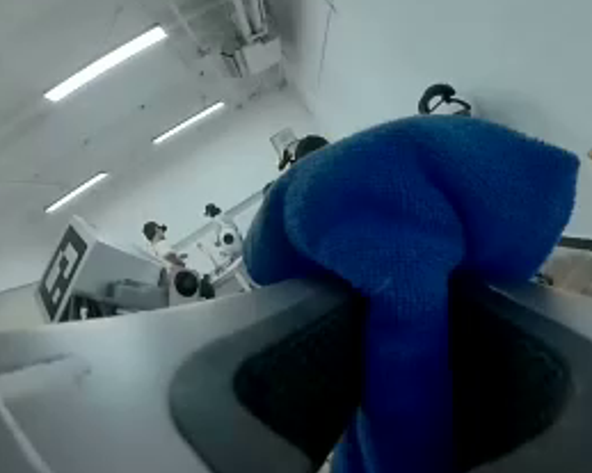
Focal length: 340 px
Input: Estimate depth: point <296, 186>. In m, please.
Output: Point <296, 186> sits about 0.109 meters away.
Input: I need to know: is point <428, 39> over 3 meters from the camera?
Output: no
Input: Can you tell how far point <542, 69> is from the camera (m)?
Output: Estimated at 0.882 meters.
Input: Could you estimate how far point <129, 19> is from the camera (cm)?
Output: Somewhere near 291.5 centimeters.
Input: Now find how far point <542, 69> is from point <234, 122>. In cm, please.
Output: ~491.0 centimeters
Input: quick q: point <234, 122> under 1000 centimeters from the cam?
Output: yes
